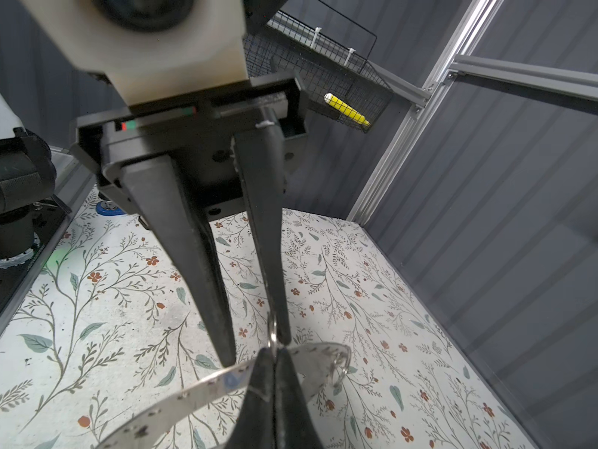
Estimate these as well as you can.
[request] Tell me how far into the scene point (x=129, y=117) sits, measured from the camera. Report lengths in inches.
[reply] Looks like 4.0 inches.
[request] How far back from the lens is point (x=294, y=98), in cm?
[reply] Maybe 12.0 centimetres.
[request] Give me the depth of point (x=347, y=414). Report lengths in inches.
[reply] I'd estimate 13.2 inches.
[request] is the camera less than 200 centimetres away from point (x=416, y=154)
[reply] Yes.
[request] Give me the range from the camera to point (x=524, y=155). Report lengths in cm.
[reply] Roughly 53.1 centimetres from the viewpoint.
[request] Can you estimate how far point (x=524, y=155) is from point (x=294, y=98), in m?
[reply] approx 0.604 metres
